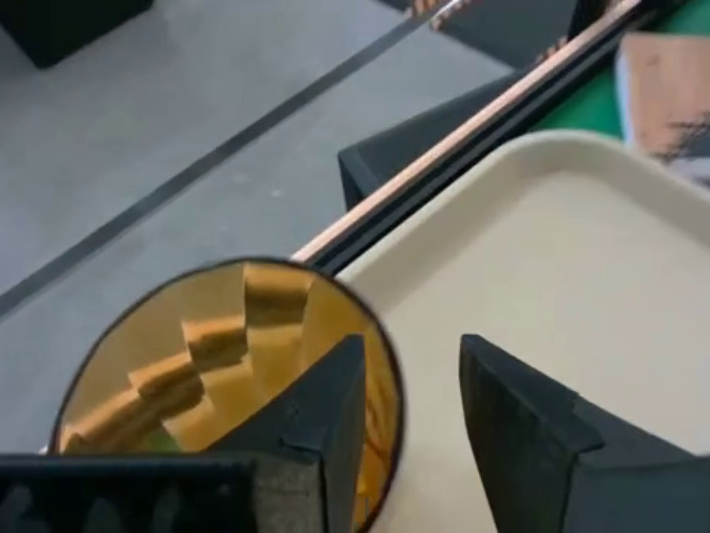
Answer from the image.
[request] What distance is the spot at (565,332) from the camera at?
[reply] approximately 285 mm
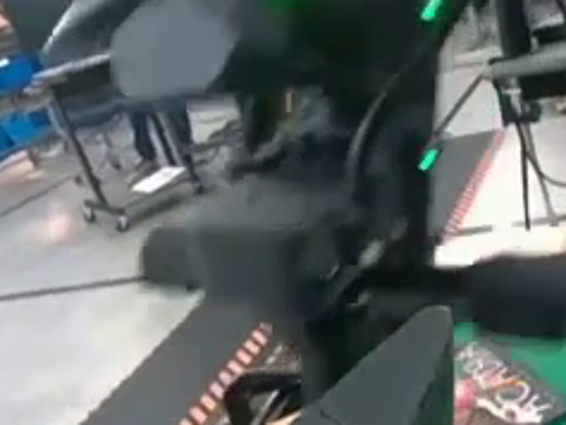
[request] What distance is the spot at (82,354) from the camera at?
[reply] approximately 3573 mm
